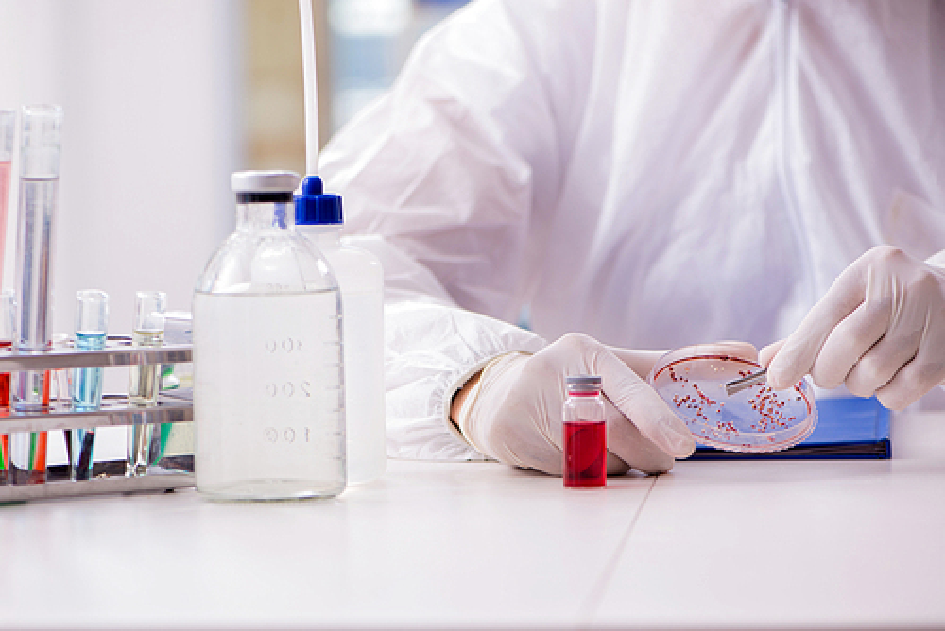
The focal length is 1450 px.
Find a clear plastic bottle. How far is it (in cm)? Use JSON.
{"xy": [269, 358], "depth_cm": 73.6}
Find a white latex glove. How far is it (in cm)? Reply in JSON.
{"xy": [541, 395], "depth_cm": 83.2}
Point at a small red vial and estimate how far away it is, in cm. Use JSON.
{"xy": [584, 433], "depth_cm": 78.6}
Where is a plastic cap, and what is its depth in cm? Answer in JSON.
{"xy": [263, 182], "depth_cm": 74.2}
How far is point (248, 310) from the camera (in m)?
0.737
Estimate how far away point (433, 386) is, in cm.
93.0
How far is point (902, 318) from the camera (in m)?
0.845
